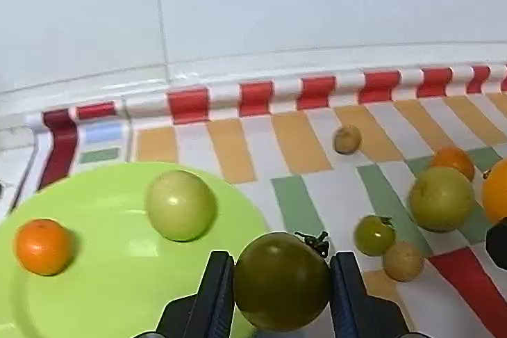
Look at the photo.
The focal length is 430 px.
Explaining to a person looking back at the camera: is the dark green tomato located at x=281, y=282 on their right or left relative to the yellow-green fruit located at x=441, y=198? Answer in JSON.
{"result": "right"}
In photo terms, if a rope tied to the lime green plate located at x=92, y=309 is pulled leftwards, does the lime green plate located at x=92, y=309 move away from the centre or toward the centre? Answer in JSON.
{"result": "away from the centre"}
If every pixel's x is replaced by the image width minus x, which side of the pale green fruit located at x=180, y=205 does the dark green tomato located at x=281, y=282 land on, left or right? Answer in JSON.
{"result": "left"}
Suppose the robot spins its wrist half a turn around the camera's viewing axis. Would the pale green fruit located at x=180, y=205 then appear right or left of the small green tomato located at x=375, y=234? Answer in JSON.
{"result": "right"}
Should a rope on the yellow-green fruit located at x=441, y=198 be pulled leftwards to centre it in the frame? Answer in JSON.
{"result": "yes"}
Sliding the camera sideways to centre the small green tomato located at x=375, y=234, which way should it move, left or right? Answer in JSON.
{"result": "right"}
